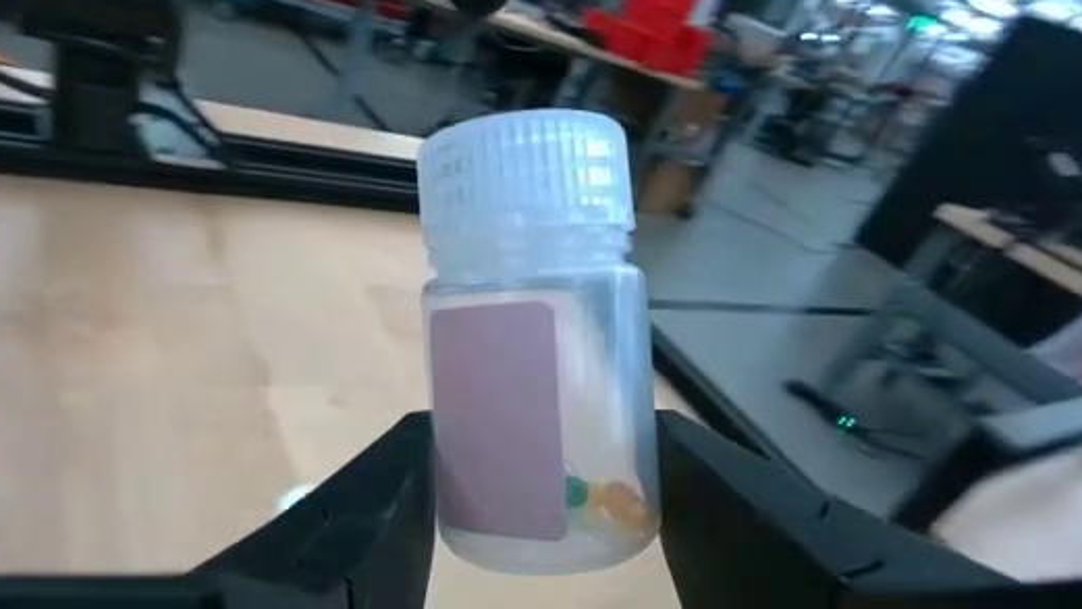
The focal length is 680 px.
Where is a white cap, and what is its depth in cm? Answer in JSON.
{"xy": [524, 169], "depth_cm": 9.1}
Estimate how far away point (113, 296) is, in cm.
36.6
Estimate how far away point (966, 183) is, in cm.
386.8
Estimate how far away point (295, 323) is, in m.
0.41
